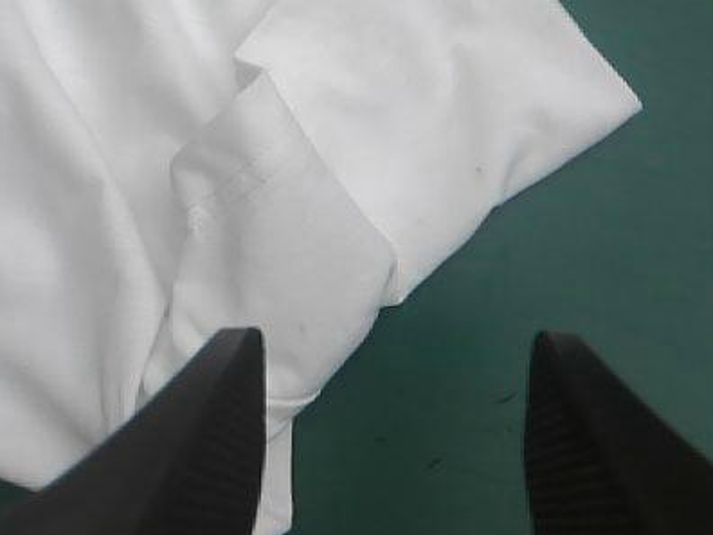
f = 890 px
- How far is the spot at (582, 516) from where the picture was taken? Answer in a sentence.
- The camera sees the spot at (582, 516) at a depth of 0.10 m.
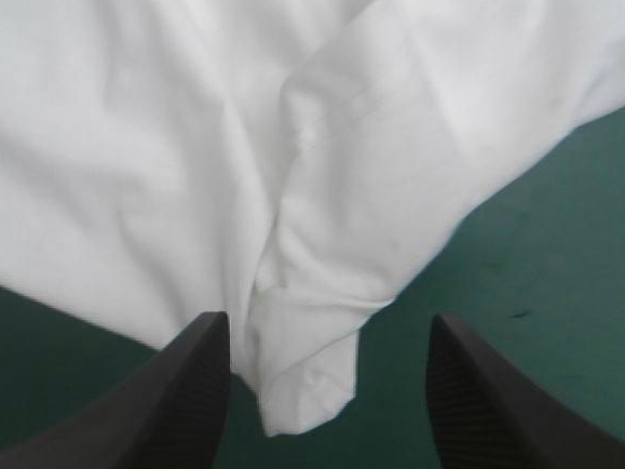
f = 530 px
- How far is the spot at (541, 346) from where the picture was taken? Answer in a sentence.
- The camera sees the spot at (541, 346) at a depth of 0.22 m.
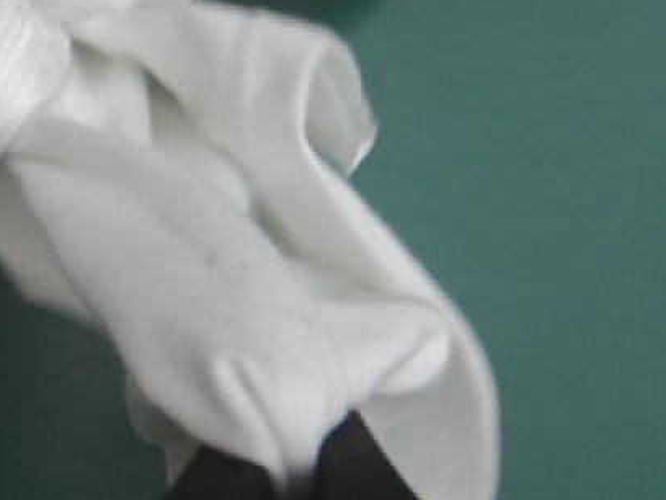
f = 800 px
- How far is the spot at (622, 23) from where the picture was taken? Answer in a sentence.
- The camera sees the spot at (622, 23) at a depth of 0.30 m.
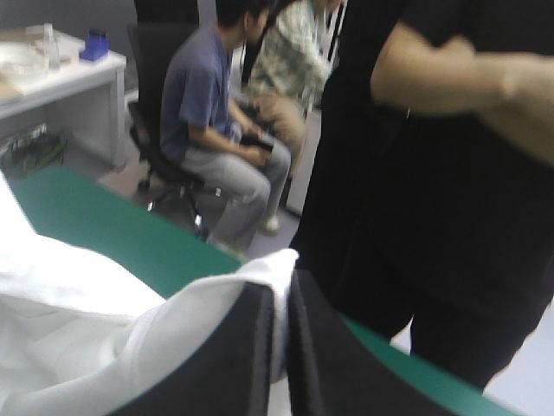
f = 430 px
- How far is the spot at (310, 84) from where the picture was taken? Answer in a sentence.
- The camera sees the spot at (310, 84) at a depth of 2.06 m.
